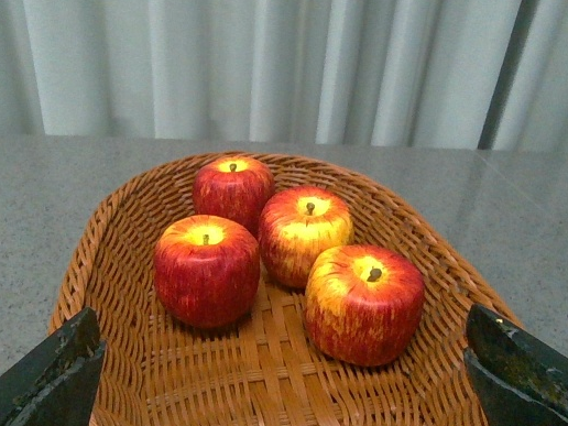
[request] For alignment with the apple basket located at (243, 400), what lateral step should the arm take in centimeters? Answer in JSON. Count left as positive.
[reply] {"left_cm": 0.4}
[request] Along the direction of approach, how far does the apple basket located at (243, 400) lie ahead of the tips in centimeters? Answer in JSON.
[reply] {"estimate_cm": 8.6}
[request] Homework: given the wrist camera view, must the robot's hand move up or down to point directly at the apple basket located at (243, 400)? Answer in JSON.
[reply] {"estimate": "down"}
